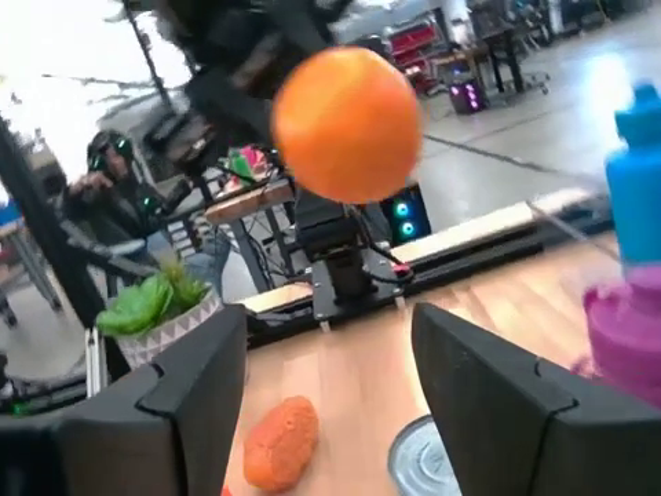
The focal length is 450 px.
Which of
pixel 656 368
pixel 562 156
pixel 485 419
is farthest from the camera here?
pixel 562 156

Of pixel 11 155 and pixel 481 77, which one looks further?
pixel 481 77

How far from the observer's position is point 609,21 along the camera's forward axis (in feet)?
20.808

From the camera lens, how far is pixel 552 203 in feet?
2.323

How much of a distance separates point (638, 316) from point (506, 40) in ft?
21.104

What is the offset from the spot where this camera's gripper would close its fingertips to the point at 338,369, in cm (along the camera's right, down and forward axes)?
(0.7, 12.5, 41.6)

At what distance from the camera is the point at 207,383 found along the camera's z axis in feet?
0.232

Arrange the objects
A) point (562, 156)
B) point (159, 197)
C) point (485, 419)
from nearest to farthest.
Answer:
point (485, 419)
point (159, 197)
point (562, 156)

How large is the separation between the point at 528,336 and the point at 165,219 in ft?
5.651

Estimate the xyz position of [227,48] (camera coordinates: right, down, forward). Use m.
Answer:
(-0.064, -0.123, 0.270)

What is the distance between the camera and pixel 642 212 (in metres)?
0.436

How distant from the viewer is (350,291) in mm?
627

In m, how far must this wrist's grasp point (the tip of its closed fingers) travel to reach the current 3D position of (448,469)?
0.264

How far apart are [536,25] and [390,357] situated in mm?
6833

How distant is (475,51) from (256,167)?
187.91 inches

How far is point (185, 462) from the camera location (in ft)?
0.204

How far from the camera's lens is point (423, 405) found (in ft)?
1.407

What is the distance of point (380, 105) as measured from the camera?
0.698ft

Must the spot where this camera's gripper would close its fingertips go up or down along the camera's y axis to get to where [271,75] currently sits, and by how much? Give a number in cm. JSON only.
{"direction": "up", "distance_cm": 12.7}

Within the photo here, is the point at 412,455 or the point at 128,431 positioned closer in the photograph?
the point at 128,431

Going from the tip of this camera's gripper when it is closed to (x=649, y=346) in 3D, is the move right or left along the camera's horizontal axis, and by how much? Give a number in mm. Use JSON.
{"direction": "right", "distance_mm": 109}

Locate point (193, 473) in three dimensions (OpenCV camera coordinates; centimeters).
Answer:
(-2.1, 3.4, 6.6)

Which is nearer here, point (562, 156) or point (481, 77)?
point (562, 156)

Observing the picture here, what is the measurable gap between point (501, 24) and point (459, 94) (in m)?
0.944

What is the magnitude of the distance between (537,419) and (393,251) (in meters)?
0.718

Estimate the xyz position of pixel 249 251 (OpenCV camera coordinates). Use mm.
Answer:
(-365, 15, 1987)

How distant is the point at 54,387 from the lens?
0.688 meters
